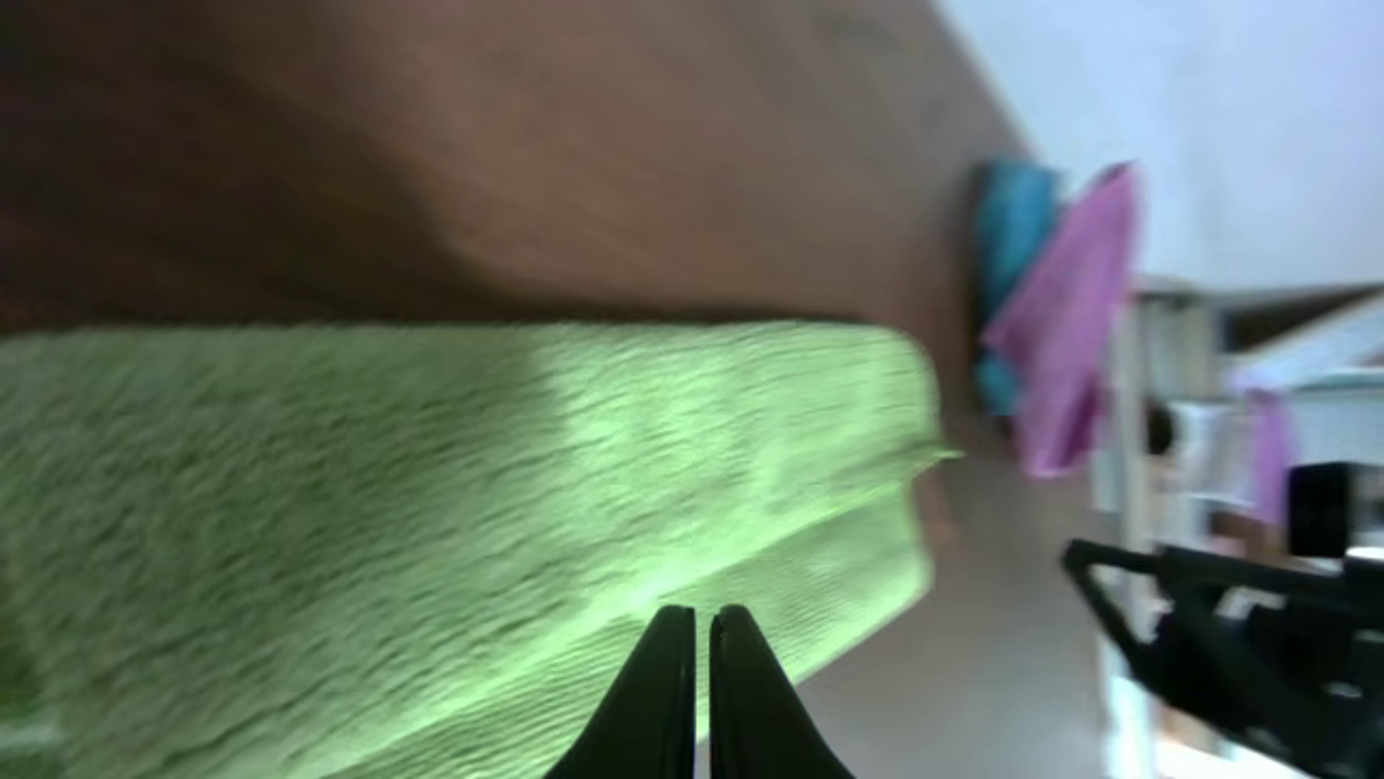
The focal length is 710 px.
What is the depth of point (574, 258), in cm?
19.6
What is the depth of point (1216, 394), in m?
1.159
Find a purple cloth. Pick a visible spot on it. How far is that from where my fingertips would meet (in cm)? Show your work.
Where the fingertips would meet: pixel (690, 639), depth ~ 9.5 cm
Purple cloth: pixel (1049, 327), depth ~ 48.0 cm
Forward = object depth - fingertip depth = 48.0 - 9.5 = 38.5 cm
Right of the fingertips ~ 24.3 cm
Down from the fingertips ~ -7.7 cm
Straight-line distance = sqrt(forward**2 + right**2 + down**2) = sqrt(38.5**2 + 24.3**2 + (-7.7)**2) = 46.2 cm
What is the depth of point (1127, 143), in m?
0.697
